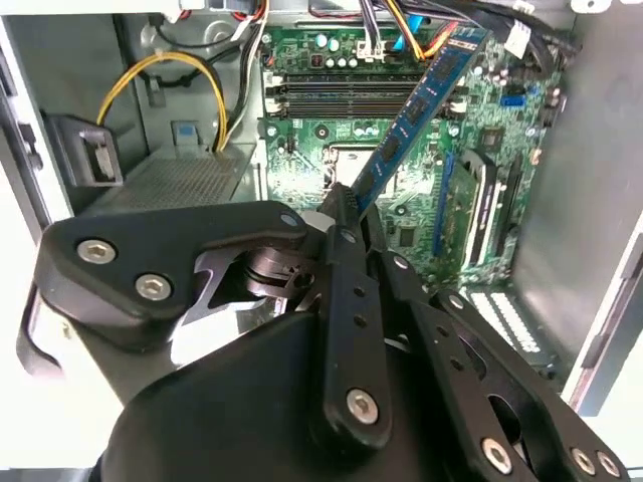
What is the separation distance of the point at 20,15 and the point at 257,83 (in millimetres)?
172

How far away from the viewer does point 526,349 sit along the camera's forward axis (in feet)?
1.116

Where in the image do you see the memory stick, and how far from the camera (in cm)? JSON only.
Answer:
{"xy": [418, 105], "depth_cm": 15.1}

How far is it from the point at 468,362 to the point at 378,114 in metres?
0.276

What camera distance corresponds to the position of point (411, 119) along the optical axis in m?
0.152

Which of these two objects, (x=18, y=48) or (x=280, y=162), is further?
(x=280, y=162)

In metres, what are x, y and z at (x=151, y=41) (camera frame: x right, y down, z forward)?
(-0.135, -0.157, 0.316)

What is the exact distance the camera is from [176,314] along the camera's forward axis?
7.2 centimetres

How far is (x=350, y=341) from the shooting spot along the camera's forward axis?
0.078 metres

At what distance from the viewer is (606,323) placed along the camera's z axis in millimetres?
251

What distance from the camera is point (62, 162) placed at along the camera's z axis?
0.206 m

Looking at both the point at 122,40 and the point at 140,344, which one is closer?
the point at 140,344

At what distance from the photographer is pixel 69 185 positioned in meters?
0.214

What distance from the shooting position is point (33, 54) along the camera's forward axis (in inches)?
7.48

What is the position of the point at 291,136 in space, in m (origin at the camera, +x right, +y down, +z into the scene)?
(-0.024, -0.087, 0.341)

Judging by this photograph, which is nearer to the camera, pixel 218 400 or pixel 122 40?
pixel 218 400

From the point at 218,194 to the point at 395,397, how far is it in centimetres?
20.6
